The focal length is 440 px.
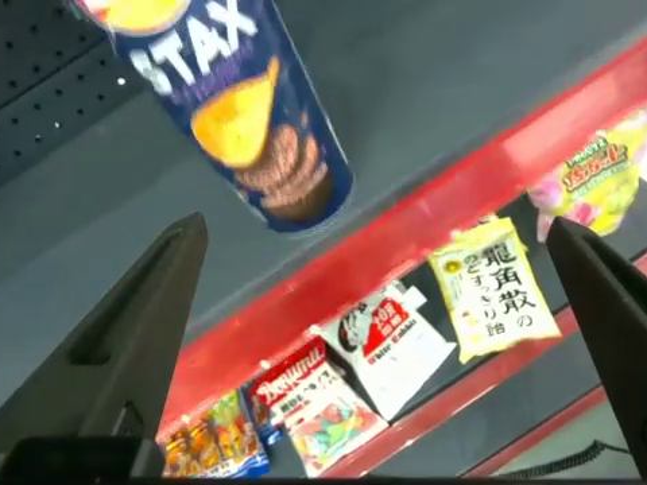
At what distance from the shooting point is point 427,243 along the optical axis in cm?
26.9

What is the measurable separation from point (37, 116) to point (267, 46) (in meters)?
0.362

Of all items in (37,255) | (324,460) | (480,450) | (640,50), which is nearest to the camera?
(640,50)

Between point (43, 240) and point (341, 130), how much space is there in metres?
0.269

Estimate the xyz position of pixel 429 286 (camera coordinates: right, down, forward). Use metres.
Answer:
(0.159, 0.067, 0.664)

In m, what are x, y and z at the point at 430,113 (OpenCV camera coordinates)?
(0.067, -0.080, 0.277)

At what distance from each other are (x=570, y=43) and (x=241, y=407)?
1.959ft

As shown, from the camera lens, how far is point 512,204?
27.05 inches

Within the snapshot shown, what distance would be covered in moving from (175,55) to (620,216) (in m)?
0.635

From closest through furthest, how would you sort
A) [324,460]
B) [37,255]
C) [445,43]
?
[445,43] < [37,255] < [324,460]

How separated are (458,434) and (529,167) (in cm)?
79.5

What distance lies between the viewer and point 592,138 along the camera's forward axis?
271 millimetres

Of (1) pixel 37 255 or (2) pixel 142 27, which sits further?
(1) pixel 37 255

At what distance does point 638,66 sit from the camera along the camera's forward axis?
10.30 inches

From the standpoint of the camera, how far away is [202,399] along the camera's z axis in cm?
26.7

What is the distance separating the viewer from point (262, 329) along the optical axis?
263 mm

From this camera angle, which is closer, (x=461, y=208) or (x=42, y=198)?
(x=461, y=208)

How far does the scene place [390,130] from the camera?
11.12 inches

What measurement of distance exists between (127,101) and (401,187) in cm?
34.1

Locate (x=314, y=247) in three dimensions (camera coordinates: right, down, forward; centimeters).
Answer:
(-0.5, 0.3, 25.8)

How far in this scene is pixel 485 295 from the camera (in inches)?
23.96

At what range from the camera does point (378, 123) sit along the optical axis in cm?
29.0

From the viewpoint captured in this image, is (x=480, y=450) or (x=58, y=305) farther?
(x=480, y=450)
